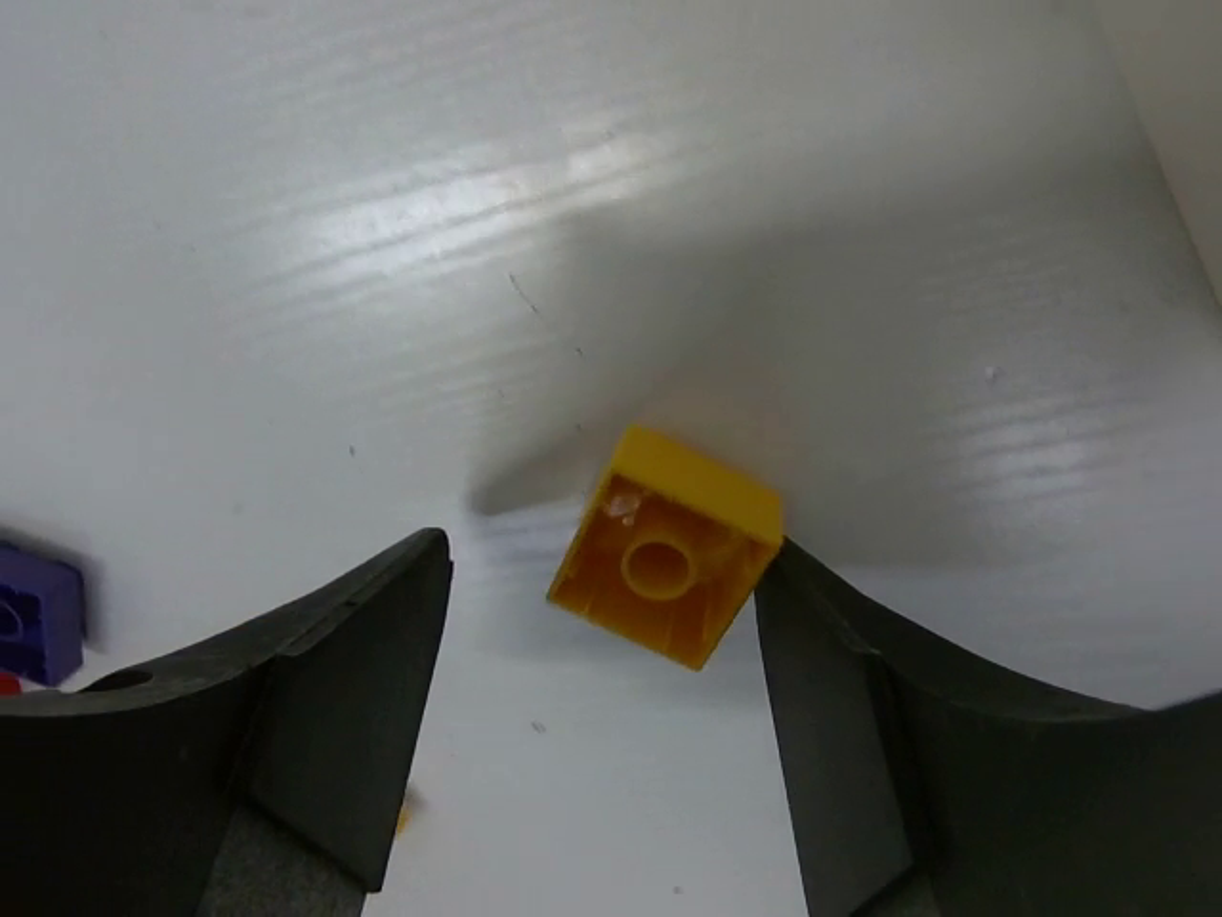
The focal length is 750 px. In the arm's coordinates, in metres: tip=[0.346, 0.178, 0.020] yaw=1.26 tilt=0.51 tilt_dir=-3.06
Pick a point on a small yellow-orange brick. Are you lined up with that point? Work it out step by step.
Small yellow-orange brick: pixel (665, 568)
Spot straight below the gripper: (598, 549)
Offset right in the image ≈ 0.016 m
Offset up in the image ≈ 0.006 m (measured in the arm's xy plane; from this camera angle, the point appears below the landing spot)
Image right, in the arm's axes = (cos(yaw), sin(yaw)) = (cos(1.26), sin(1.26)) = (0.306, 0.952)
Image up, in the arm's axes = (-sin(yaw), cos(yaw)) = (-0.952, 0.306)
Move = offset right × image right + offset up × image up = 0.016 × (0.306, 0.952) + 0.006 × (-0.952, 0.306) = (-0.001, 0.017) m
Target = tip + move = (0.346, 0.178) + (-0.001, 0.017) = (0.345, 0.195) m
Length of the move = √((-0.001)² + 0.017²) = 0.017 m
Lined up (within 0.02 m)? 0.017 < 0.02, so yes
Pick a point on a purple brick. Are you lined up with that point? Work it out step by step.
Purple brick: pixel (39, 612)
Spot straight below the gripper: (598, 549)
Offset right in the image ≈ -0.135 m
Offset up in the image ≈ -0.028 m
Image right, in the arm's axes = (cos(yaw), sin(yaw)) = (cos(1.26), sin(1.26)) = (0.306, 0.952)
Image up, in the arm's axes = (-sin(yaw), cos(yaw)) = (-0.952, 0.306)
Move = offset right × image right + offset up × image up = -0.135 × (0.306, 0.952) + (-0.028) × (-0.952, 0.306) = (-0.015, -0.137) m
Target = tip + move = (0.346, 0.178) + (-0.015, -0.137) = (0.331, 0.041) m
Length of the move = √((-0.015)² + (-0.137)²) = 0.138 m
Lined up (within 0.02 m)? 0.138 ≥ 0.02, so no
